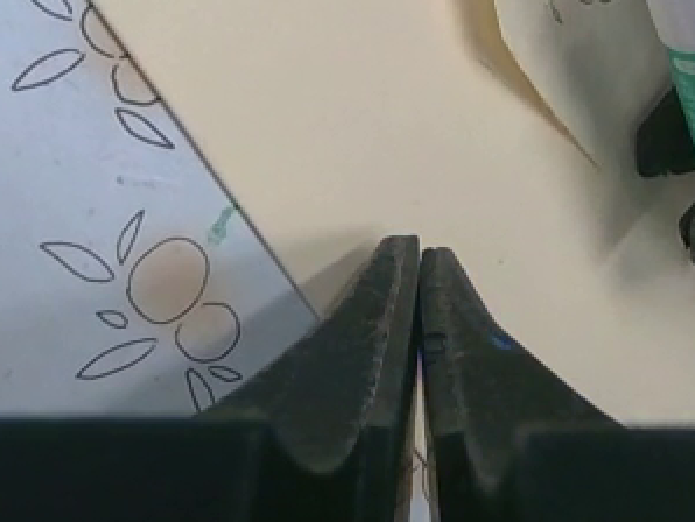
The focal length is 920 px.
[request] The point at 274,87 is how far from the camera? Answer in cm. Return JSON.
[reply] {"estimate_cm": 14.2}
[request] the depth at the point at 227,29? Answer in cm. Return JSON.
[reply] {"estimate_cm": 13.7}
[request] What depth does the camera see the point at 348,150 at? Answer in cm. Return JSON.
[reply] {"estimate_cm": 15.0}
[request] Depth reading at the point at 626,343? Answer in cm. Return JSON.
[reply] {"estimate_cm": 18.5}
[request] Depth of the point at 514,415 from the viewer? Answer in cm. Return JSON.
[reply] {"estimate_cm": 8.0}
